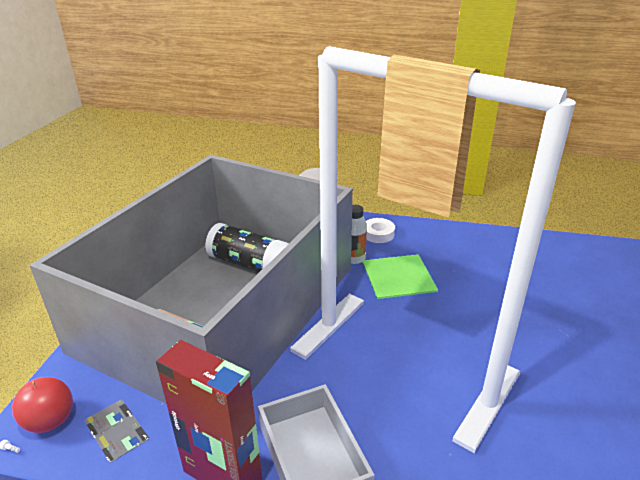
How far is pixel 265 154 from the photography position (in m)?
3.181

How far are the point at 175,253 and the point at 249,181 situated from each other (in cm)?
19.1

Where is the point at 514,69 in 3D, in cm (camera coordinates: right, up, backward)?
(107.1, 93.9, -297.4)

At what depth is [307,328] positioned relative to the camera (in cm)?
87.4

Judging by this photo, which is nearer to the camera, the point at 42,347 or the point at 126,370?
the point at 126,370

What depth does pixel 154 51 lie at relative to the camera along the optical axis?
352.5 centimetres

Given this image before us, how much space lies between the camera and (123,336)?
2.335 ft

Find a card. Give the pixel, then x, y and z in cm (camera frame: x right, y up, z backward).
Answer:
(116,430), at (-26.9, -25.2, -71.5)

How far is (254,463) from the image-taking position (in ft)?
2.015

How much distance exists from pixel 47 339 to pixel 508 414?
1.701m

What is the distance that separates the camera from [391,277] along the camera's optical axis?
0.977m

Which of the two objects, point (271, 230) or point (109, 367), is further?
point (271, 230)

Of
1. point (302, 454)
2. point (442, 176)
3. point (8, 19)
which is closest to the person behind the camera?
point (442, 176)

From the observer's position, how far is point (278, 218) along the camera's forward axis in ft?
3.329

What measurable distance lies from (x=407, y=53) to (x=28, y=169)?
7.375 feet

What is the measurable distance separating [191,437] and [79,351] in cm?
29.6

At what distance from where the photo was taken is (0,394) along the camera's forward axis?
170.7cm

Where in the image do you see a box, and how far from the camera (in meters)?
(210, 414), 0.552 meters

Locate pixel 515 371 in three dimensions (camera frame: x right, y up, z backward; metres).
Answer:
(0.281, -0.189, -0.777)
